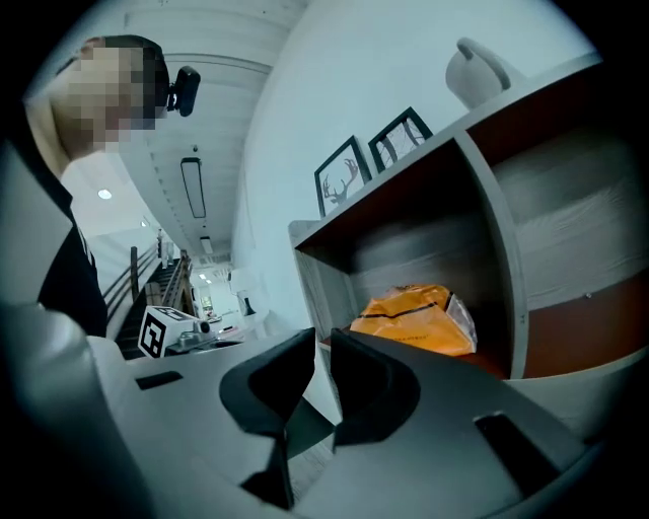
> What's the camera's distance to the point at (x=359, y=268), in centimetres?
35.8 centimetres
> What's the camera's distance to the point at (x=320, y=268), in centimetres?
34.5 centimetres
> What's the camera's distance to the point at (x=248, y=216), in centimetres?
132.5 centimetres
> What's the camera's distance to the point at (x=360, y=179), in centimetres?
28.8 centimetres
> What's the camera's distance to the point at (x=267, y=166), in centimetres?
79.4 centimetres
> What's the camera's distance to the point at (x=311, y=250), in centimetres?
34.2 centimetres
